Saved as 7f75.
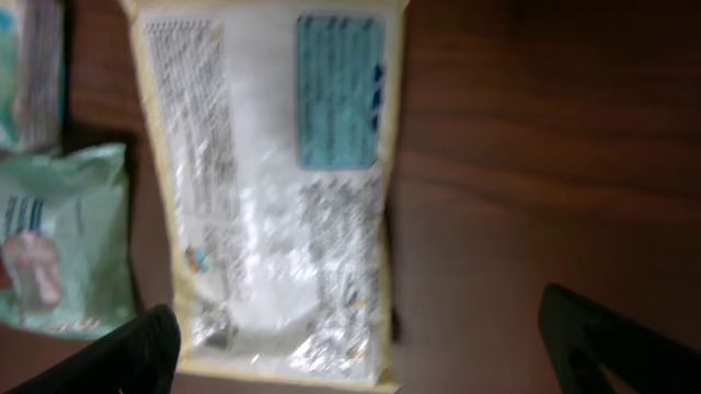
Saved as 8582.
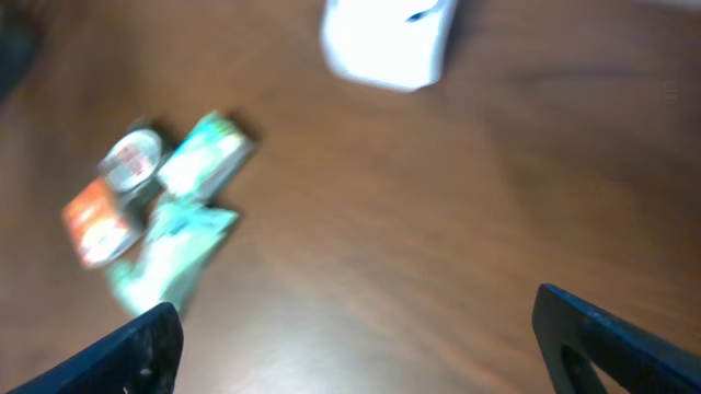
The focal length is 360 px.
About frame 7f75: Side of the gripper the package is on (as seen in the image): left
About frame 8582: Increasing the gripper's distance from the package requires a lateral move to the right.
